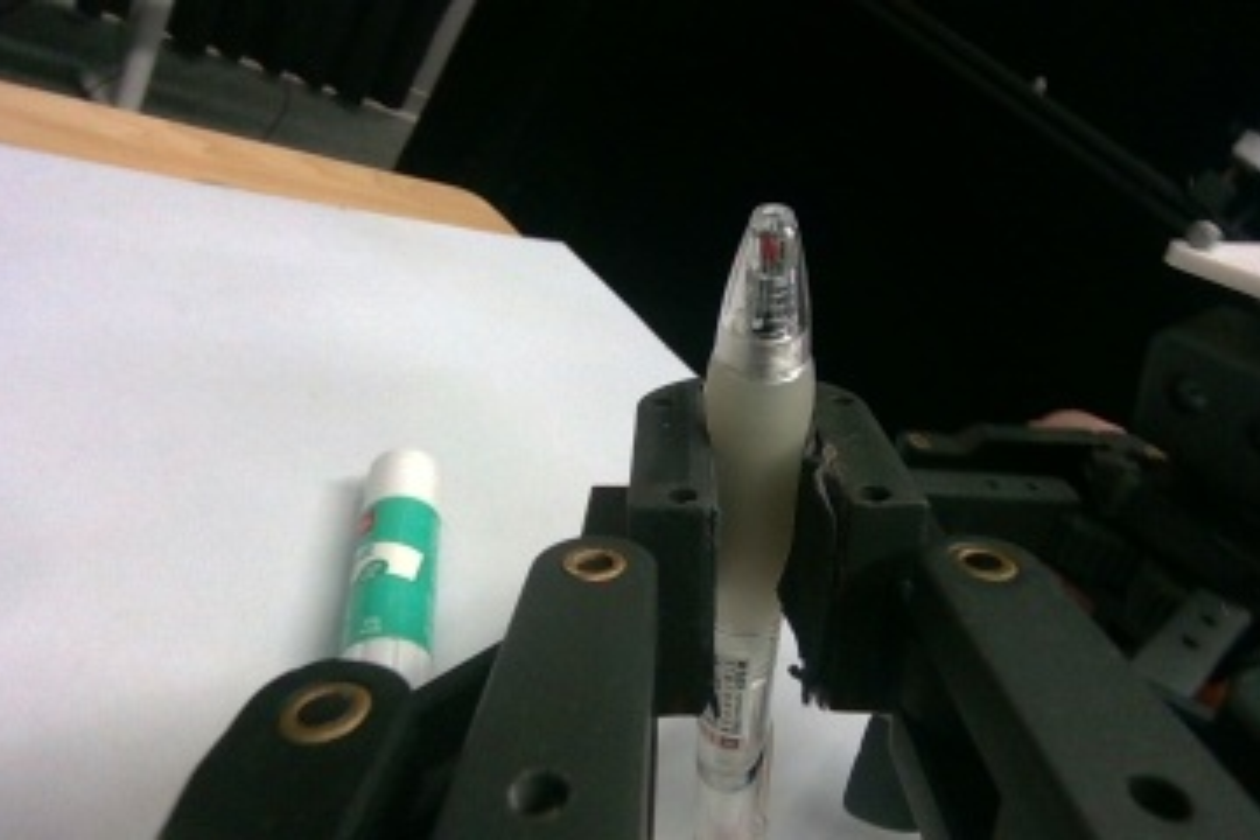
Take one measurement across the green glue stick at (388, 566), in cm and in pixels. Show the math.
Real size: about 2.3 cm
Edge pixels: (355, 565), (435, 569)
Size in pixels = sqrt((435 - 355)^2 + (569 - 565)^2) = 80 px
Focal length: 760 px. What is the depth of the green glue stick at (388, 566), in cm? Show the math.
Distance from the camera = focal length * real size / size in pixels = 760 * 2.3 / 80 = 21.8 cm
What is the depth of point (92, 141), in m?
0.37
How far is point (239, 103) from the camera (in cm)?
190.9
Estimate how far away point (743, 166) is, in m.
1.20
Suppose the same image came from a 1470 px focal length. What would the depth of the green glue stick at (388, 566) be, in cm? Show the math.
Distance from the camera = focal length * real size / size in pixels = 1470 * 2.3 / 80 = 42.3 cm
